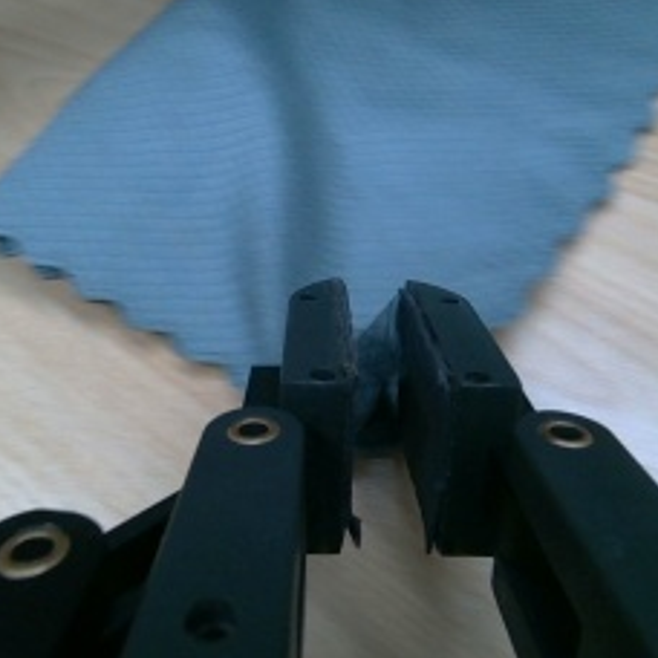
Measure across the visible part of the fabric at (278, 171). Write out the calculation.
Actual size ≈ 13.9 cm
Edges: (7, 171), (610, 171)
Size in the image = 610 − 7 = 603 px
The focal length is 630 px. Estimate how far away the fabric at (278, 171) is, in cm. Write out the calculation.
Distance = focal length × actual size / size in the image = 630 × 13.9 / 603 = 14.5 cm
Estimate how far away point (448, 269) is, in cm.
12.0
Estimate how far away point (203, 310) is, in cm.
11.0
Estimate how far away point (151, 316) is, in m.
0.12
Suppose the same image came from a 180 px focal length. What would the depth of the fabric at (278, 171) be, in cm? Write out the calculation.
Distance = focal length × actual size / size in the image = 180 × 13.9 / 603 = 4.1 cm
